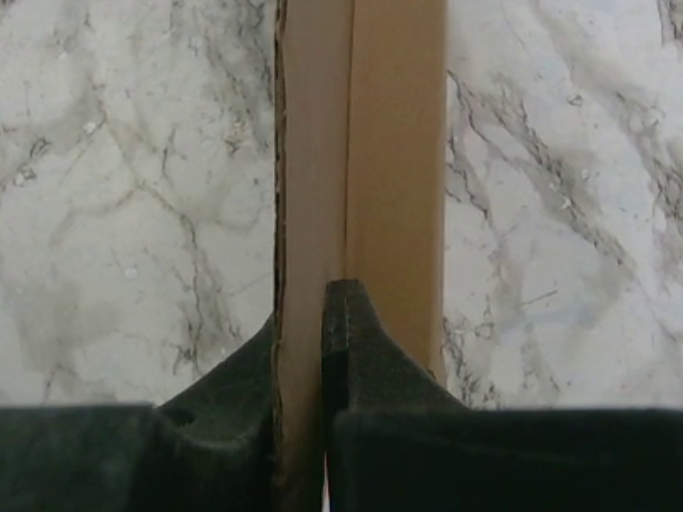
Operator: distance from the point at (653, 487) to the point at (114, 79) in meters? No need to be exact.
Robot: 0.37 meters
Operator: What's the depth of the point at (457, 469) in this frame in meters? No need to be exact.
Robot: 0.03 meters
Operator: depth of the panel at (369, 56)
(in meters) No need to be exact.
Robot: 0.22 meters
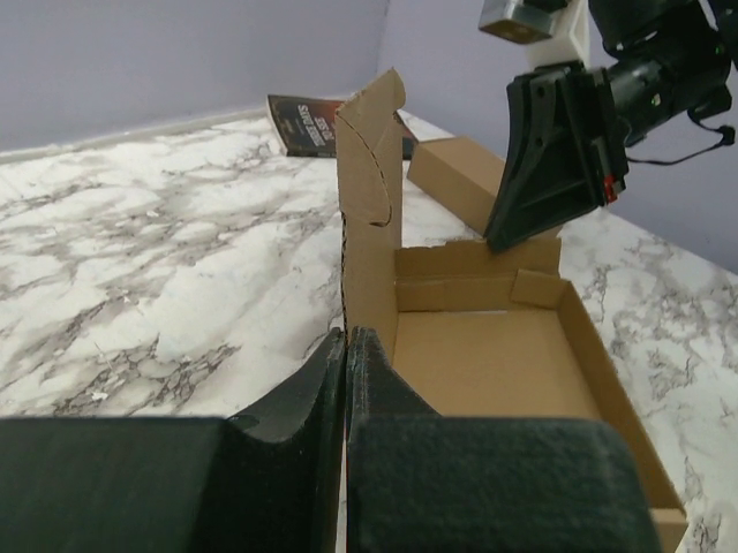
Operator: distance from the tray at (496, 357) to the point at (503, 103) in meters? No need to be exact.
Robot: 0.56 meters
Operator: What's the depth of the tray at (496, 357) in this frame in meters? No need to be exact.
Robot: 0.31 meters
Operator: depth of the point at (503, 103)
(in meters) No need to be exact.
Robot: 0.73 meters
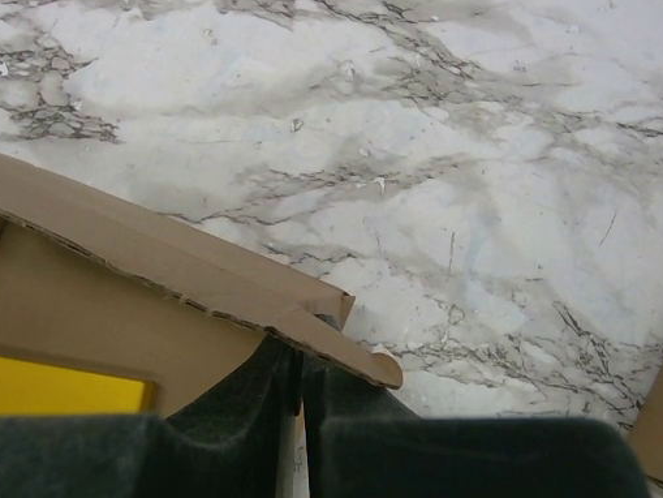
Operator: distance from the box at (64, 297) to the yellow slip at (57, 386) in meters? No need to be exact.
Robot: 0.05 meters
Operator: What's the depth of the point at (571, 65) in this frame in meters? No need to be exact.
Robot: 0.29 meters
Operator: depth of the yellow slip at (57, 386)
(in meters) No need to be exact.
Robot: 0.25 meters
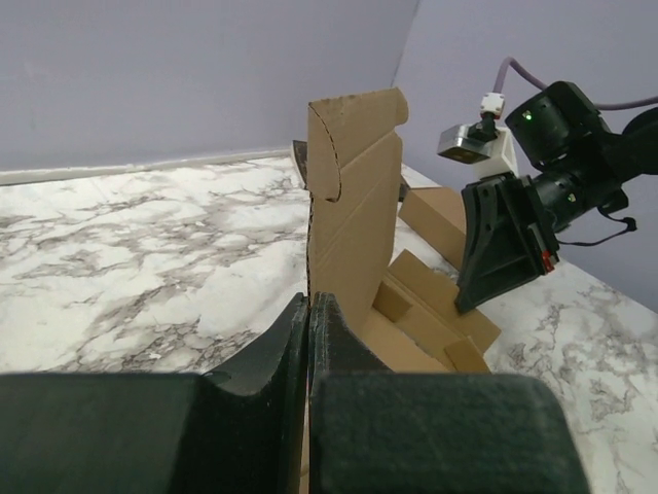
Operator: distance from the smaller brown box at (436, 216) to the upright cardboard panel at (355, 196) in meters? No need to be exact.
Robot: 0.43 meters
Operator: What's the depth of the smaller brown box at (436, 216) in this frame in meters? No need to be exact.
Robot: 0.58 meters
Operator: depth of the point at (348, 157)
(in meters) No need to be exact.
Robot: 0.16 meters
